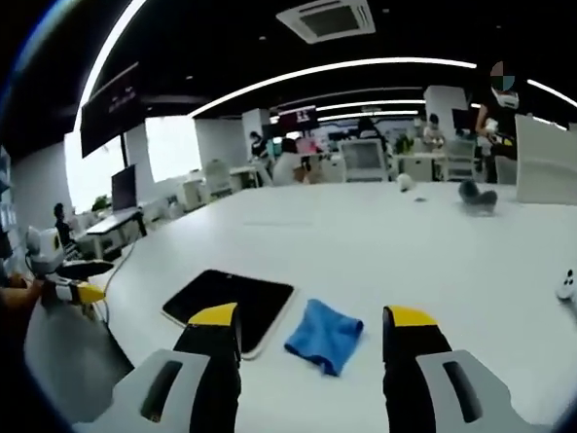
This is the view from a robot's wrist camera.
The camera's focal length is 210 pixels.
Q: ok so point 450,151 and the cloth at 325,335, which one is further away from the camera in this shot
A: Farther: point 450,151
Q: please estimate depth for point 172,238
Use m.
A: 0.700m, roughly.
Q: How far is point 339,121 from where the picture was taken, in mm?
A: Close to 5592mm.
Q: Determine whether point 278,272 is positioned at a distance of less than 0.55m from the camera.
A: Yep
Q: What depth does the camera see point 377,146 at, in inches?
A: The camera is 68.3in from point 377,146.
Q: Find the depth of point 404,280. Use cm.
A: It's about 30.6cm away.
